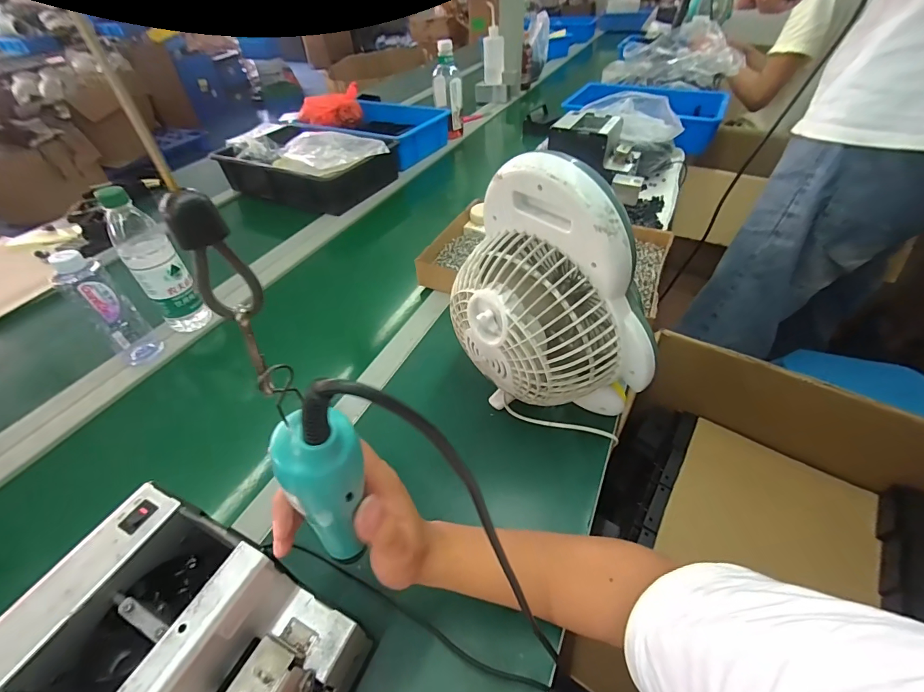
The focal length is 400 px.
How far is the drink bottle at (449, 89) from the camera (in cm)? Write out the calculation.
Edge pixels: (445, 39), (450, 139)
True span ≈ 30.4 cm
Span in the image = sqrt((450 - 445)^2 + (139 - 39)^2) = 100 px
Depth = focal length * true span / span in the image = 400 * 30.4 / 100 = 121.6 cm
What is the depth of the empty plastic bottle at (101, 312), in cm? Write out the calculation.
Edge pixels: (55, 251), (153, 356)
True span ≈ 20.3 cm
Span in the image = sqrt((153 - 55)^2 + (356 - 251)^2) = 144 px
Depth = focal length * true span / span in the image = 400 * 20.3 / 144 = 56.4 cm
